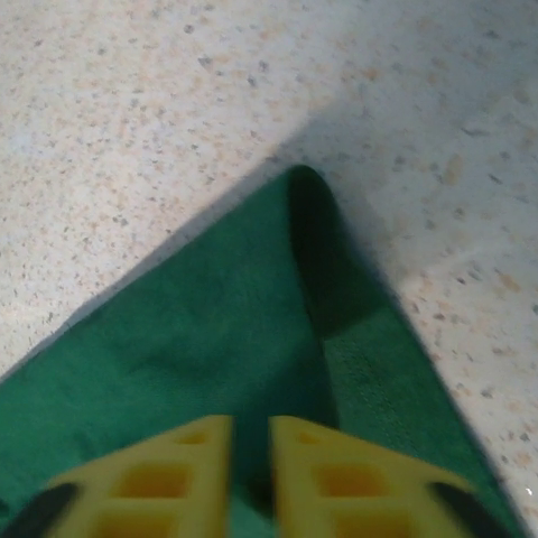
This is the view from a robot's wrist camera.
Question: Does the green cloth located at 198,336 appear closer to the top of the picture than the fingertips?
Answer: Yes.

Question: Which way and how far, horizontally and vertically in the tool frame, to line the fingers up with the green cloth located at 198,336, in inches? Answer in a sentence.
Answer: You'd move 0.8 in left and 1.3 in down.

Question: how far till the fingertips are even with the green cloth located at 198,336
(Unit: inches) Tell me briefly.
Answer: 3.4 in along the approach axis.

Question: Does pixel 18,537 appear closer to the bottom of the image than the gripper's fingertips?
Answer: Yes.

